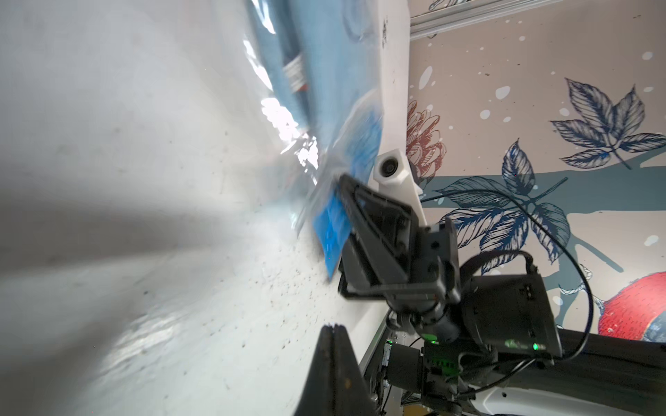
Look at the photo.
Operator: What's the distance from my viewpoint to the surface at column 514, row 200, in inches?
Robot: 23.0
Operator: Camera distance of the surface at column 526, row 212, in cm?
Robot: 57.0
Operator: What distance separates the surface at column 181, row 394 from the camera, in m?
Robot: 0.099
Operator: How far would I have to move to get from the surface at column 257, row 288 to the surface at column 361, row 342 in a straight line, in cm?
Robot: 25.2
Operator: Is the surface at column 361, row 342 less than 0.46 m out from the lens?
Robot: Yep
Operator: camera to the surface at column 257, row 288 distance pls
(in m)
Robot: 0.137
